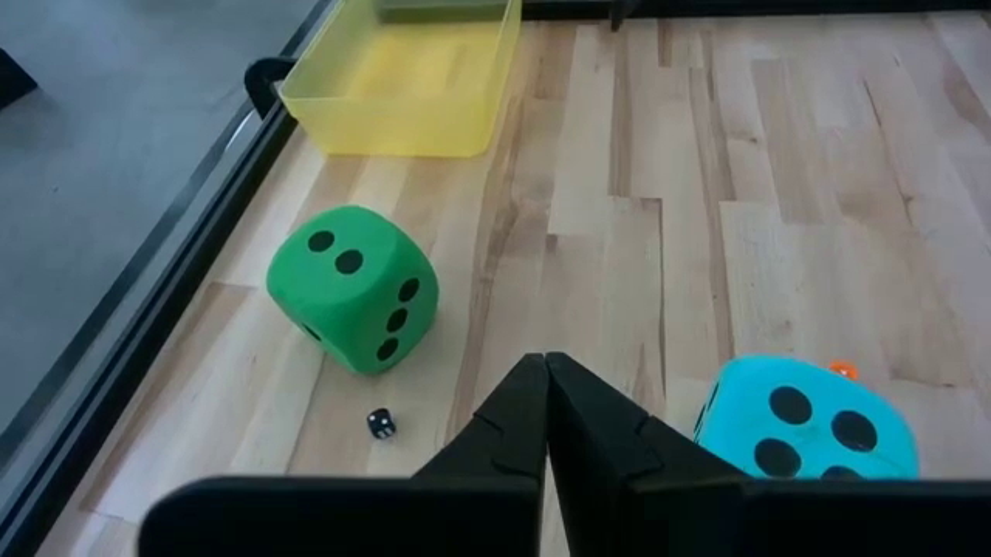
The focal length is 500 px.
Prompt: i wonder if the green dice is wider than 2 inches
Response: yes

Prompt: How far into the scene is the green dice, counting from the camera?
Response: 11.3 inches

Prompt: How far does the camera sit from the die near (x=793, y=423)?
Response: 8.4 inches

